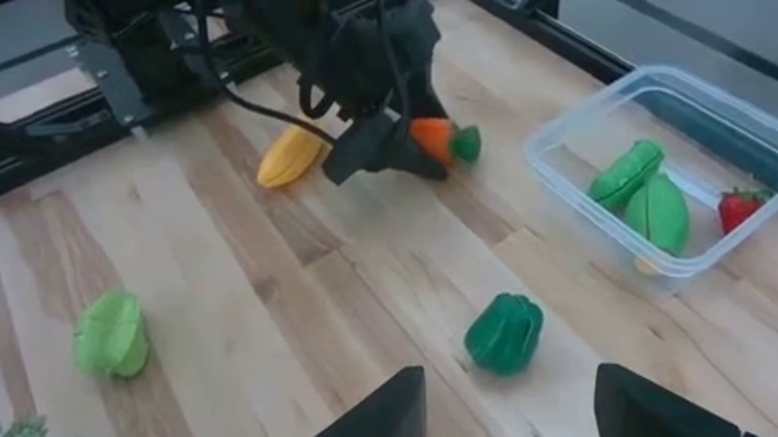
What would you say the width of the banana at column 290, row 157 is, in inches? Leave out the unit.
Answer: 1.4
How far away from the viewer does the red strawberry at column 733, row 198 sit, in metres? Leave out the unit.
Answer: 0.419
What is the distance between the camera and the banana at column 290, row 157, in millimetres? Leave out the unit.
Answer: 502
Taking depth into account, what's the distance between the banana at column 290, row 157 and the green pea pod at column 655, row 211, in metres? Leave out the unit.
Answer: 0.327
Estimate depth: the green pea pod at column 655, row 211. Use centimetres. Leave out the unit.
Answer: 39.5
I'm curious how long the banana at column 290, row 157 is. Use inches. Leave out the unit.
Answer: 2.7
